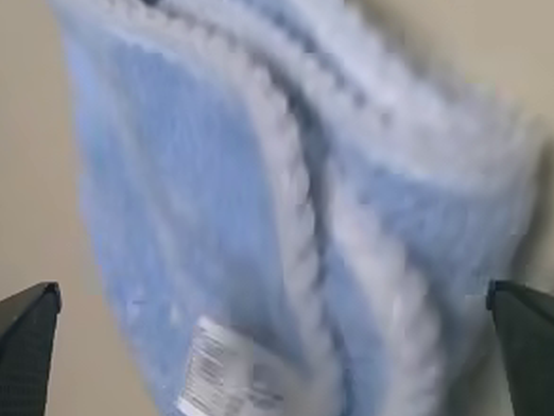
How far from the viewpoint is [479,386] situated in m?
0.165

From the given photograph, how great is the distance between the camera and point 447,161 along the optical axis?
130 millimetres

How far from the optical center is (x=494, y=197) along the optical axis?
0.427ft

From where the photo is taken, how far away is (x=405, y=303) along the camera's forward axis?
134 mm

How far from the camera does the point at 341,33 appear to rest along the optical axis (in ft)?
0.470

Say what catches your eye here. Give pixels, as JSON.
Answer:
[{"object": "white label", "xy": [239, 382]}]
